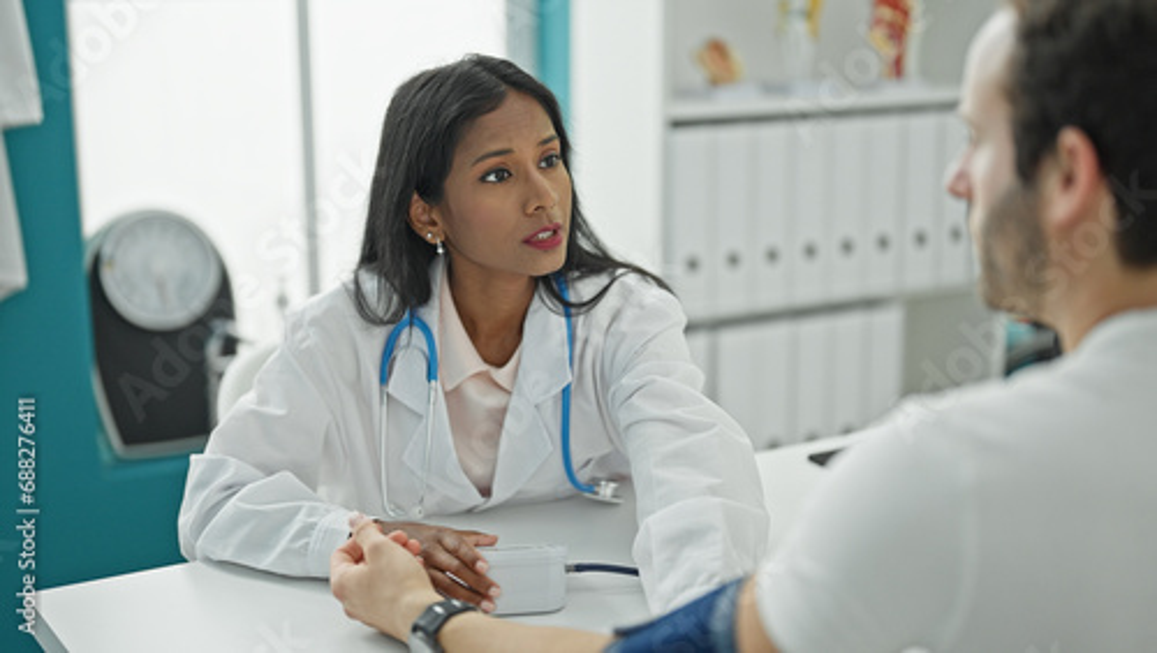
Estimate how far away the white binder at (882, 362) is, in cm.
325.2
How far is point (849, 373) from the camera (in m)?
3.19
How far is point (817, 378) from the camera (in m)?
3.13
